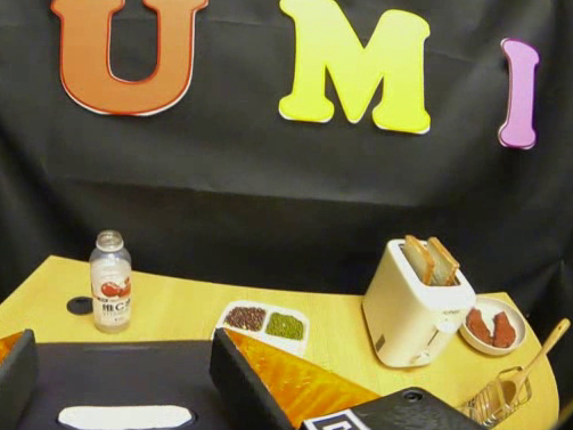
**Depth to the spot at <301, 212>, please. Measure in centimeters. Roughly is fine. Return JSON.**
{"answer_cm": 74}

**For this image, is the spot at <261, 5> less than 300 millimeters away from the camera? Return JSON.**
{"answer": false}

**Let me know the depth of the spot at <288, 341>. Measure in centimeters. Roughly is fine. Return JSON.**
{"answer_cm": 54}

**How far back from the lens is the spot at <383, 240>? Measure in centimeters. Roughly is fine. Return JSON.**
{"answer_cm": 79}

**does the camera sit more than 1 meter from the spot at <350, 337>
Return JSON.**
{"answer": false}

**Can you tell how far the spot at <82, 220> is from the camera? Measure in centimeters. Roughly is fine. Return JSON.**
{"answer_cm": 66}

